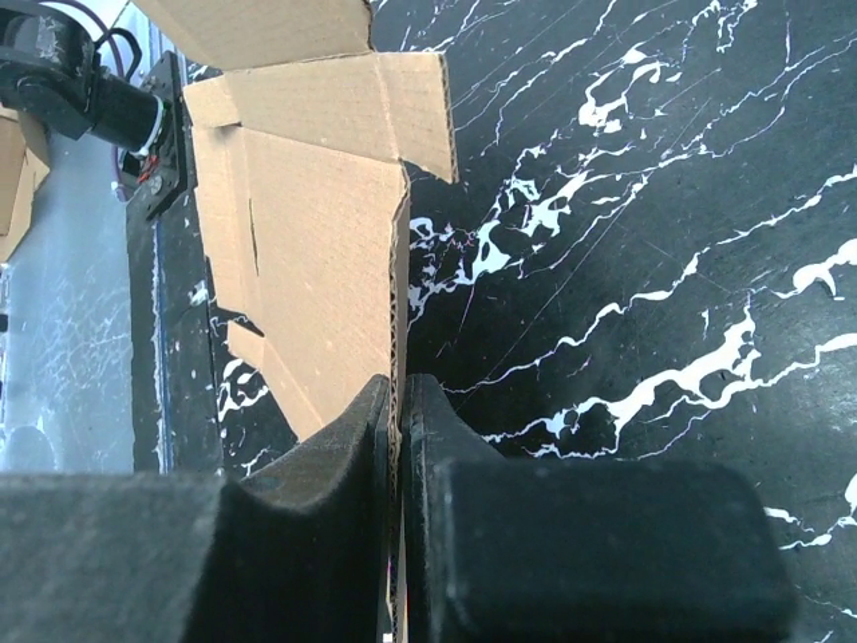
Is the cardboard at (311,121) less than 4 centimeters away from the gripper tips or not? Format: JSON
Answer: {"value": false}
